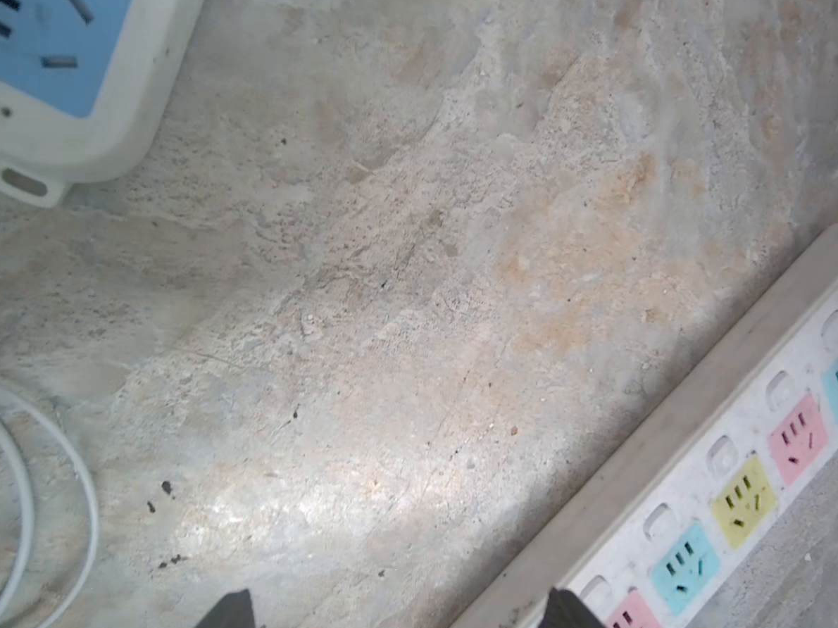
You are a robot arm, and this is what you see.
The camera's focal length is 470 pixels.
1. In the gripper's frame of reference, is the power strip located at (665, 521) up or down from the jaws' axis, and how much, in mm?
down by 76mm
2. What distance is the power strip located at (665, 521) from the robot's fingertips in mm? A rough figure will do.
167mm
